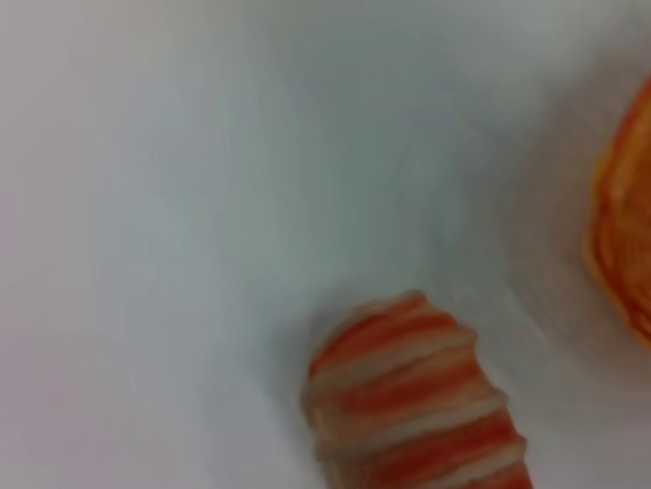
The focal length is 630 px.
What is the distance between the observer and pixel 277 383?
0.731 feet

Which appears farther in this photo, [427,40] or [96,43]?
[427,40]

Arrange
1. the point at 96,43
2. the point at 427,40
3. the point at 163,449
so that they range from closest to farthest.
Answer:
the point at 163,449
the point at 96,43
the point at 427,40

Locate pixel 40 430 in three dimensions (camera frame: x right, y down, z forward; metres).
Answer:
(-0.091, 0.059, 0.202)

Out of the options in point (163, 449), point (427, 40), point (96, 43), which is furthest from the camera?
point (427, 40)

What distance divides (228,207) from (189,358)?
0.188 feet

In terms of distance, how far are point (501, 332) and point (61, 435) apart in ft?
0.530

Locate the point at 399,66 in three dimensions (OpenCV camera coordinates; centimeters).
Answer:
(3.1, -7.6, 27.0)

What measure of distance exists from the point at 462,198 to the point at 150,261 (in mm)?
126

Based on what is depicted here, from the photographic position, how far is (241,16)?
25.9 centimetres

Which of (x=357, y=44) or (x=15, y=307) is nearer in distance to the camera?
(x=15, y=307)

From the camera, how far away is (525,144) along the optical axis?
275mm

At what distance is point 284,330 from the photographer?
22.9 cm

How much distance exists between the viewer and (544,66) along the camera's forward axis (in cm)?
28.8

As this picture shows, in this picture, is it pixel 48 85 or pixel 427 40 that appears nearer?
pixel 48 85

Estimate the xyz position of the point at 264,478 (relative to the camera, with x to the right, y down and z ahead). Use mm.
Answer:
(-20, 79, 214)

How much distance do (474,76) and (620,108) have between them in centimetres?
7.1

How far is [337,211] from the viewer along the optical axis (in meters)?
0.246

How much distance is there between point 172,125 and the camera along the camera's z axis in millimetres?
240

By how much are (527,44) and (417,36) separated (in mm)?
53

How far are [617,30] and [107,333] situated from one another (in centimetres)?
26.4

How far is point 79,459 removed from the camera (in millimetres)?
201

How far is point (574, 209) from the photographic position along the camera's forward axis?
27.1 centimetres
